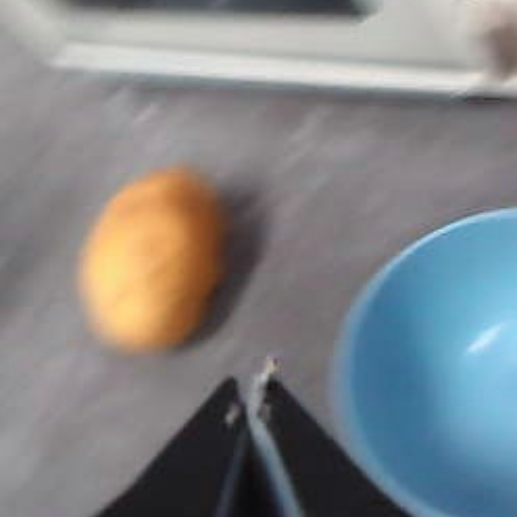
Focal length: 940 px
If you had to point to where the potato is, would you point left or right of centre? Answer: Left.
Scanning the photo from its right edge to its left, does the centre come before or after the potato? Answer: Before.
